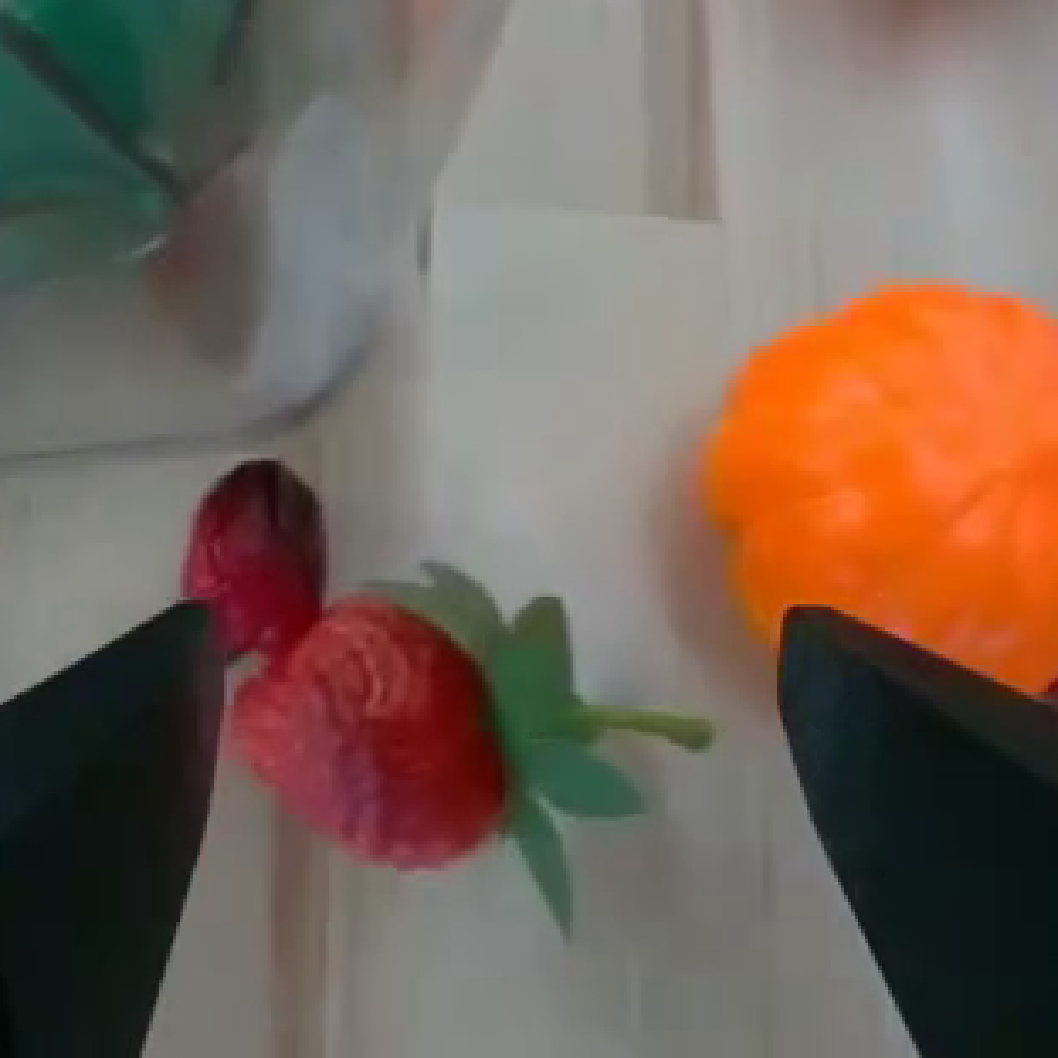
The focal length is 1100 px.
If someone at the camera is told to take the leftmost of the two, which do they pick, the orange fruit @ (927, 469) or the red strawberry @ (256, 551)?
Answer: The red strawberry
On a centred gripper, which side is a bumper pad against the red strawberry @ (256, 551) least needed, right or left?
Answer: Right
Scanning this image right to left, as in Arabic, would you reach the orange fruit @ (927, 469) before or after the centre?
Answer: Before
